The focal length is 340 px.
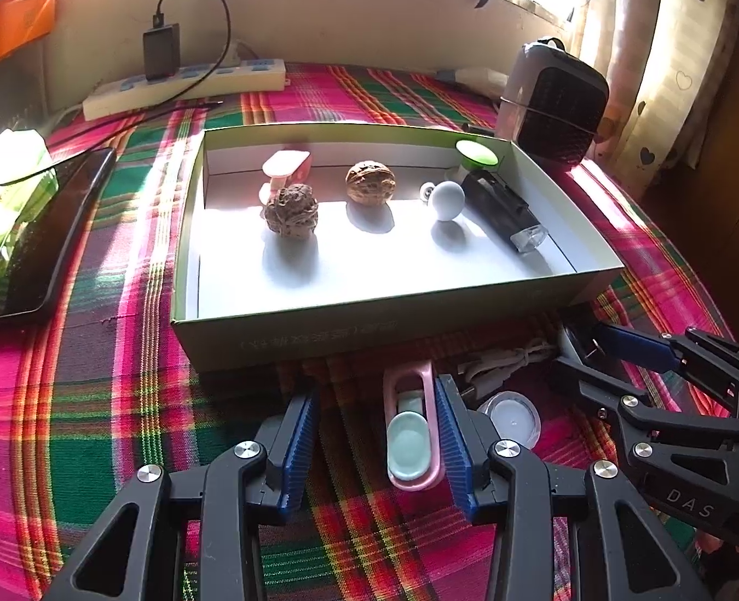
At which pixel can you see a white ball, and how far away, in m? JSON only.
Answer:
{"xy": [446, 200], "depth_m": 0.195}

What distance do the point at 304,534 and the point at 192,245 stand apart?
12.8 cm

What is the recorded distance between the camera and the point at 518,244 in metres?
0.199

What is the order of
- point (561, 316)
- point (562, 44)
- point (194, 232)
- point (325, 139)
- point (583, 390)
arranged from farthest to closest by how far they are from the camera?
point (562, 44)
point (325, 139)
point (561, 316)
point (194, 232)
point (583, 390)

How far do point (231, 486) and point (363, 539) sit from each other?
6.0 centimetres

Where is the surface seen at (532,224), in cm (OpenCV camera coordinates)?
(10.5, -4.9, 19.5)

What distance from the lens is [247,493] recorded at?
0.066 metres

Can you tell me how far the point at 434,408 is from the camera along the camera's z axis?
112mm

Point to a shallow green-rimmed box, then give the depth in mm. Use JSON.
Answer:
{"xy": [374, 326], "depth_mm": 128}

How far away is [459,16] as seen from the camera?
40.0 centimetres

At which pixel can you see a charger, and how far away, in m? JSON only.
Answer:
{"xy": [162, 52], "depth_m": 0.247}

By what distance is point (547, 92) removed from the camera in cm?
24.1

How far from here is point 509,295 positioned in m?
0.143

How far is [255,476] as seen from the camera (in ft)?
0.237

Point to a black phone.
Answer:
(46, 239)

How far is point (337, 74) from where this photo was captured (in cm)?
40.0

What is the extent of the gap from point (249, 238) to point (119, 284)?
0.251ft

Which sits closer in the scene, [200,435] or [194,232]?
[200,435]

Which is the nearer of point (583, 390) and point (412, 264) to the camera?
point (583, 390)

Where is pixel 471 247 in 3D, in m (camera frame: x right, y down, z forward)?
(0.062, -0.032, 0.199)

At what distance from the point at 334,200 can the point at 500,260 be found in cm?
10.9
